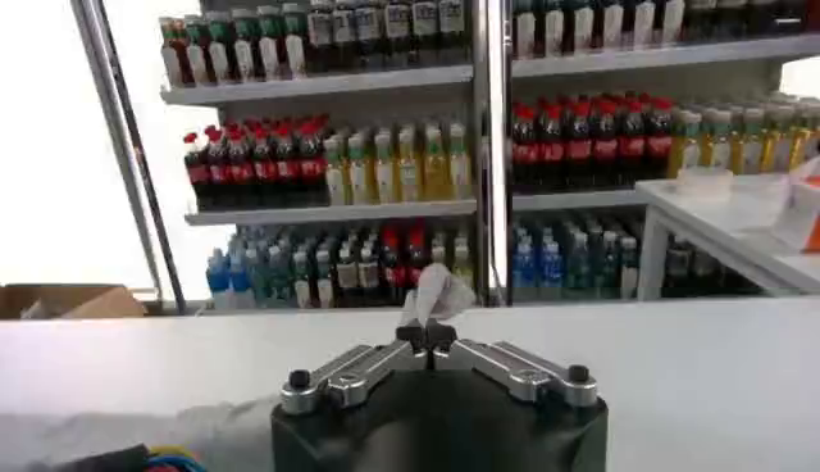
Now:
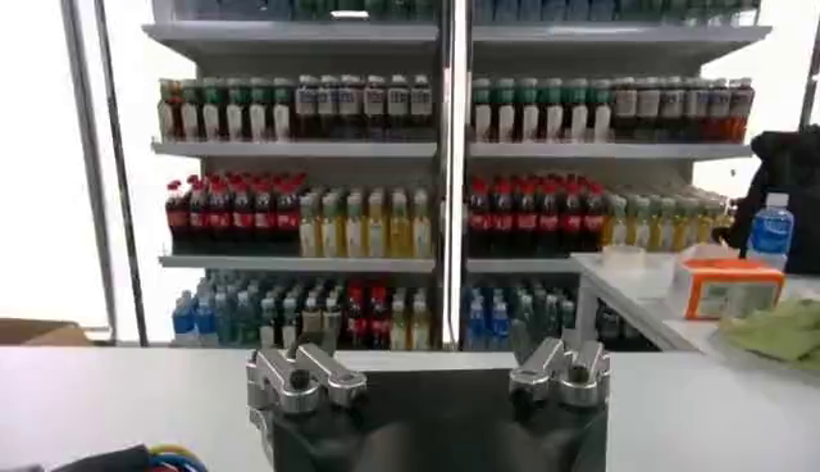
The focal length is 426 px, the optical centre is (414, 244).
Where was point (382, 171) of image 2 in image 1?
[412, 103]
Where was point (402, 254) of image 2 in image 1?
[440, 196]
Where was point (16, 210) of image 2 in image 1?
[50, 178]
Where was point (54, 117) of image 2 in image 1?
[69, 77]
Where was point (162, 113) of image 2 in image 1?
[167, 58]
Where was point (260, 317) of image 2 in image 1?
[294, 272]
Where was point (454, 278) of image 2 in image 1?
[498, 219]
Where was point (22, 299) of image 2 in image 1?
[72, 265]
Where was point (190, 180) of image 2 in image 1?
[207, 131]
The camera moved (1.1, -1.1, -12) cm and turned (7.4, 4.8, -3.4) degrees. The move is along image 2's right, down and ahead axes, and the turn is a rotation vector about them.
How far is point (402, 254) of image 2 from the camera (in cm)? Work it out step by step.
In image 1: (440, 196)
Lens distortion: small
Without the rotation = (440, 196) rotated by (-7.4, -4.8, 3.4) degrees = (405, 252)
Disparity in x = 405 − 402 = 3 px, too small to triangulate
Depth by eye ≈ 135.8 cm
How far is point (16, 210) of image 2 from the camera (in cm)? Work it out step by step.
In image 1: (50, 178)
Lens distortion: small
Without the rotation = (50, 178) rotated by (-7.4, -4.8, 3.4) degrees = (-7, 207)
Disparity in x = -7 − 16 = -23 px
Pixels from centre = -7 − 414 = -421 px
Depth = (focal length × move right − pixels from centre × move ahead) / disparity = (426 × 1.1 − (-421) × (-12)) / (-23) = (468.6 − 5052) / (-23) = -4583.4 / (-23) = 199.3 cm
